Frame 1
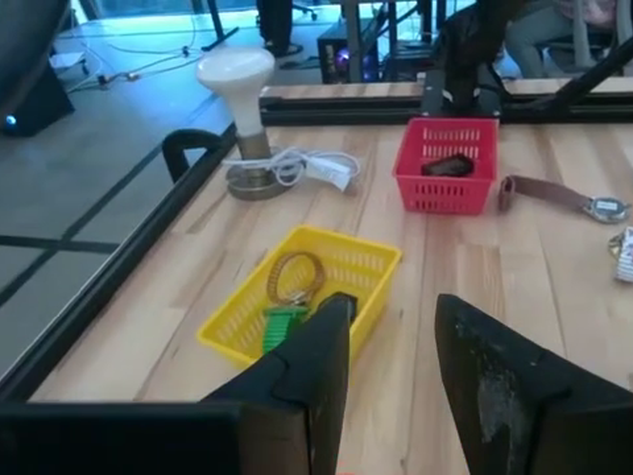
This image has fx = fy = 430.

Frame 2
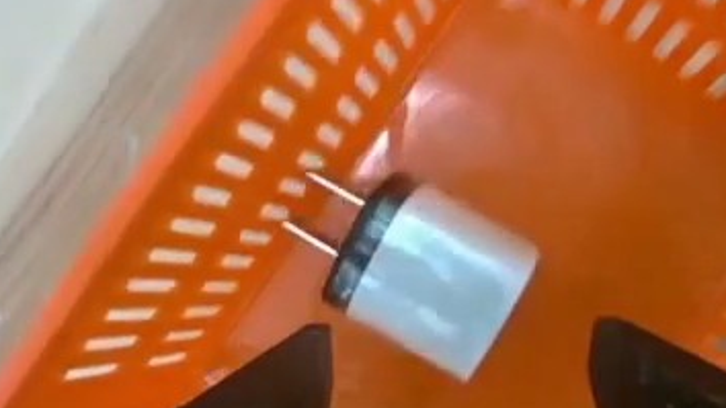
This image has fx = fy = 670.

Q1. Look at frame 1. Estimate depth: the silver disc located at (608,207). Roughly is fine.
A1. Around 44 cm

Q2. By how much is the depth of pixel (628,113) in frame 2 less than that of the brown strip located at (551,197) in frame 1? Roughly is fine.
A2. 33 cm

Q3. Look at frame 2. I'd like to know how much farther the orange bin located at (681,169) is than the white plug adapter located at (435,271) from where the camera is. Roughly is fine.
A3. Around 2 cm

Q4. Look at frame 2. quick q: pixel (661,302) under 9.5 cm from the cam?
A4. No

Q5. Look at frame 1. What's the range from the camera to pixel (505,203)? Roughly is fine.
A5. Around 48 cm

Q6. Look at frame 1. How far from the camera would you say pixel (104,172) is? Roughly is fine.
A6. Around 266 cm

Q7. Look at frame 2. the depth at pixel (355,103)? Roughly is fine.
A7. Around 14 cm

